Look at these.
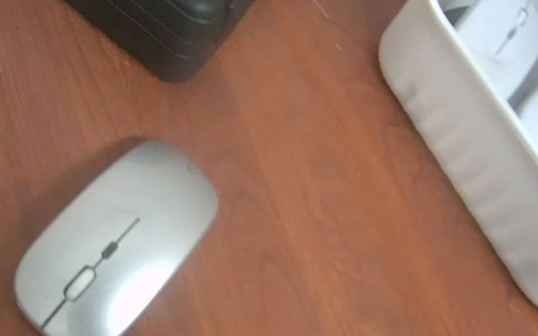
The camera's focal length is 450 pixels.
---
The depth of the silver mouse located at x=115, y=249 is 194mm.
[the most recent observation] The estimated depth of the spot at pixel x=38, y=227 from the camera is 205mm.
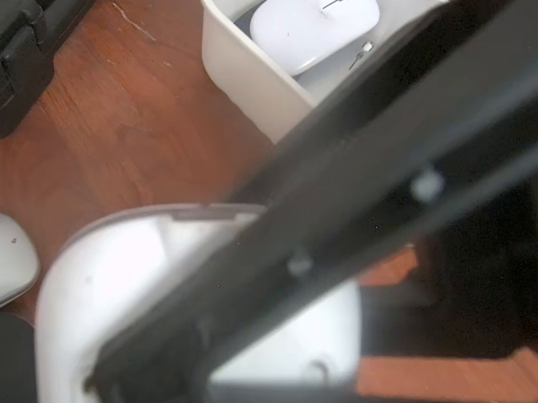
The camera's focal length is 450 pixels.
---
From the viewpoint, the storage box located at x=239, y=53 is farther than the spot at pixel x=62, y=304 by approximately 239mm.
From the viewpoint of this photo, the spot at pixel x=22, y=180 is 273mm away.
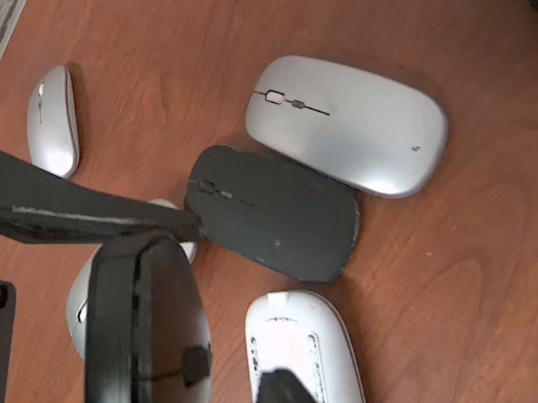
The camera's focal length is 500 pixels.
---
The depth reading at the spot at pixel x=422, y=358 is 276mm.
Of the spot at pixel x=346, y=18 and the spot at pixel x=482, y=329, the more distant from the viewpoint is the spot at pixel x=346, y=18.
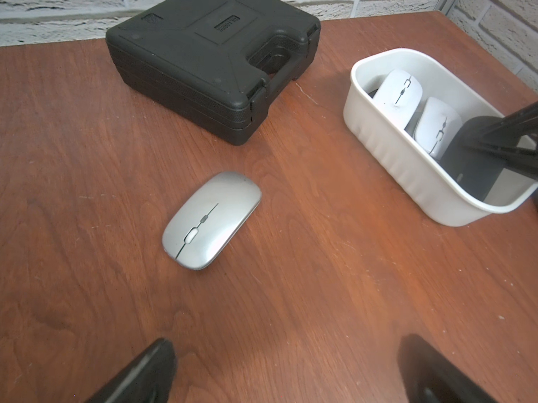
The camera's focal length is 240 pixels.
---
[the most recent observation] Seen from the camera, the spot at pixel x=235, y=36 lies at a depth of 314mm.
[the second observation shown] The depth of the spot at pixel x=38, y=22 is 268mm.
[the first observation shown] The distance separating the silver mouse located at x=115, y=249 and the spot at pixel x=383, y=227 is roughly 175mm.
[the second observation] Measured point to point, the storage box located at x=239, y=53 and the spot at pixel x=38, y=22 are 129mm apart.
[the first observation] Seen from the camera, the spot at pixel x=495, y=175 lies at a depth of 308mm.
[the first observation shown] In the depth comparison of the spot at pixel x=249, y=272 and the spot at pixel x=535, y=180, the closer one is the spot at pixel x=249, y=272.
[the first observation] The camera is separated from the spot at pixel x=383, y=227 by 302mm.
